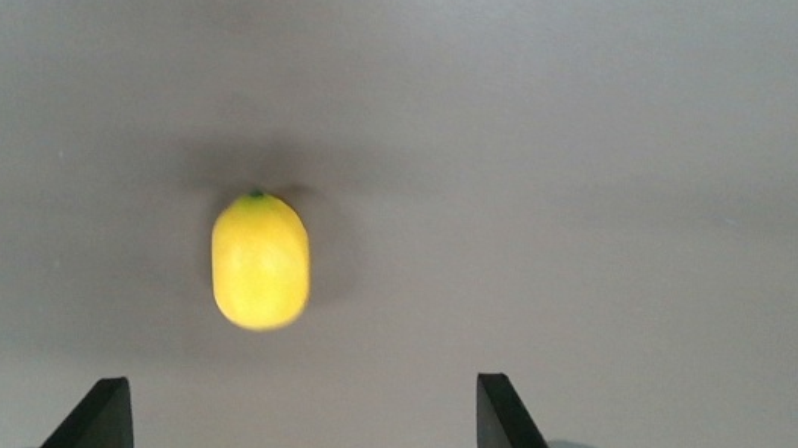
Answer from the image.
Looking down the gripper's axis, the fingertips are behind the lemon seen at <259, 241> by 18.4cm.
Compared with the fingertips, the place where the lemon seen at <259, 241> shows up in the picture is higher.
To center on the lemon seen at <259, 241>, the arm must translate left.
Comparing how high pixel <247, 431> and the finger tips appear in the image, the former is lower.
